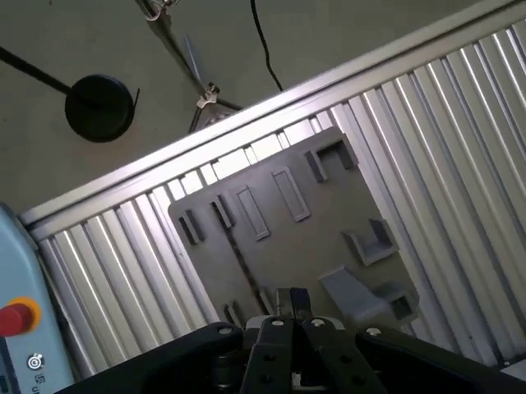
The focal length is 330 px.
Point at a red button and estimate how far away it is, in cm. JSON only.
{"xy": [17, 315], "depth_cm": 30.7}
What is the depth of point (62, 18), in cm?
115.0
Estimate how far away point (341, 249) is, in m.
0.35
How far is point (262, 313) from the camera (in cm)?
34.8
